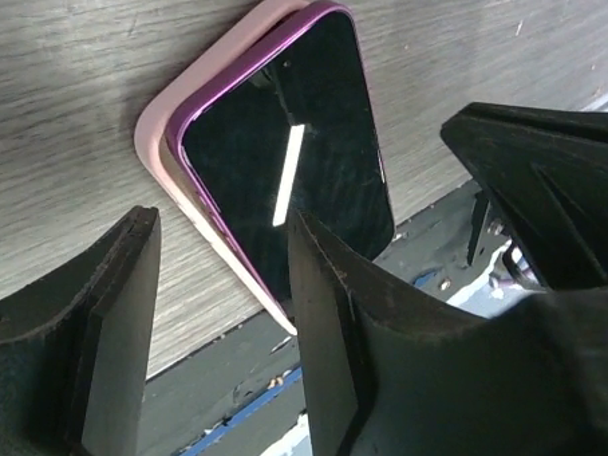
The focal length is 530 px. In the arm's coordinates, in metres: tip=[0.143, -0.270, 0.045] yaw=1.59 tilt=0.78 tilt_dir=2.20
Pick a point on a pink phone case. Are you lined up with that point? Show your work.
Pink phone case: pixel (156, 122)
Spot straight below the gripper: (183, 196)
Error right in the image: about -0.006 m
Error up in the image: about 0.024 m
Image right, in the arm's axes = (cos(yaw), sin(yaw)) = (cos(1.59), sin(1.59)) = (-0.019, 1.000)
Image up, in the arm's axes = (-sin(yaw), cos(yaw)) = (-1.000, -0.019)
Move = error right * image right + error up * image up = -0.006 * (-0.019, 1.000) + 0.024 * (-1.000, -0.019) = (-0.024, -0.006) m
Target = tip + move = (0.143, -0.270) + (-0.024, -0.006) = (0.119, -0.276) m
Distance to move = sqrt((-0.024)^2 + (-0.006)^2) = 0.025 m
Lined up (within 0.02 m)? 0.025 >= 0.02, so no
